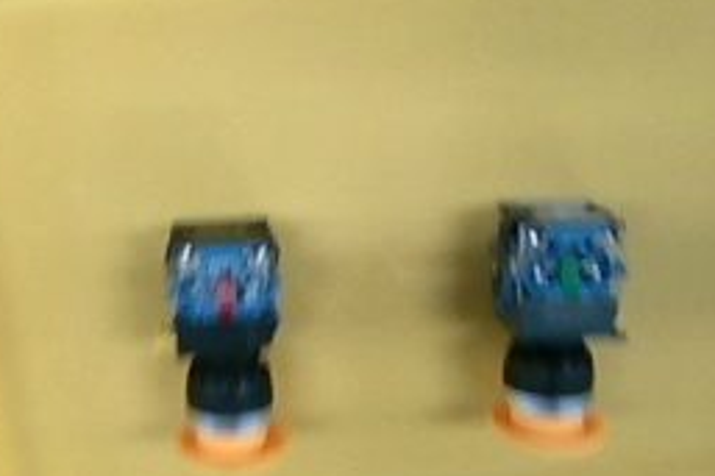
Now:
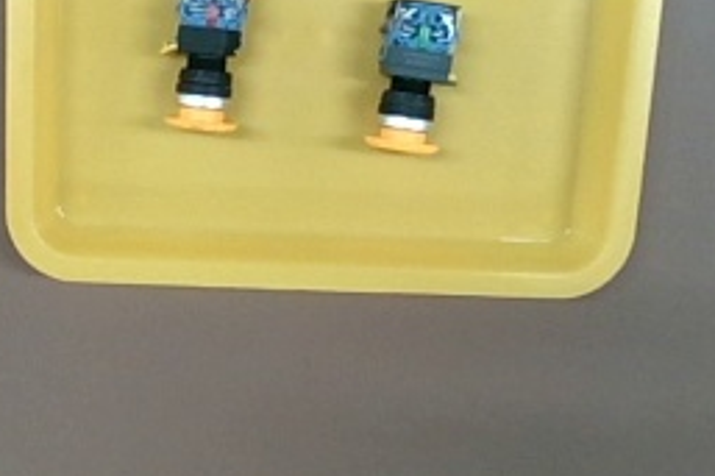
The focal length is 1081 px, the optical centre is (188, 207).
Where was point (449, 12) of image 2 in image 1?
[606, 229]
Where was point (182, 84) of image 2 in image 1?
[195, 394]
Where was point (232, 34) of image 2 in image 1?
[261, 322]
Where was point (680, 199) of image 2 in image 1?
out of view
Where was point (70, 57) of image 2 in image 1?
[16, 360]
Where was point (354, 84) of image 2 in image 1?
[459, 331]
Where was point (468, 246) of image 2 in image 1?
out of view
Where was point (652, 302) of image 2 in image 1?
out of view
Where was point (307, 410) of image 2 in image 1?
out of view
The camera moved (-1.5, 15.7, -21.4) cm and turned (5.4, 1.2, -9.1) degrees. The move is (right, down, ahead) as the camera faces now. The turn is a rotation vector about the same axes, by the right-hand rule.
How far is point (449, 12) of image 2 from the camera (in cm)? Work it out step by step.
Match in image 1: (606, 229)
Lens distortion: small
Without the rotation = (606, 229) rotated by (-5.4, -1.2, 9.1) degrees = (567, 395)
Shift in y = 395 - 12 = 383 px
Pixels from centre = 395 - 207 = 188 px
Depth = (focal length × move down - pixels from centre × move ahead) / shift = (1081 × 15.7 - 188 × (-21.4)) / 383 = (16971.7 - (-4023.2)) / 383 = 20994.9 / 383 = 54.8 cm
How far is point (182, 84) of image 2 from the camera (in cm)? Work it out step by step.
Match in image 1: (195, 394)
Lens distortion: small
Without the rotation = (195, 394) rotated by (-5.4, -1.2, 9.1) degrees = (134, 498)
Shift in y = 498 - 84 = 414 px
Pixels from centre = 498 - 207 = 291 px
Depth = (focal length × move down - pixels from centre × move ahead) / shift = (1081 × 15.7 - 291 × (-21.4)) / 414 = (16971.7 - (-6227.4)) / 414 = 23199.1 / 414 = 56.0 cm
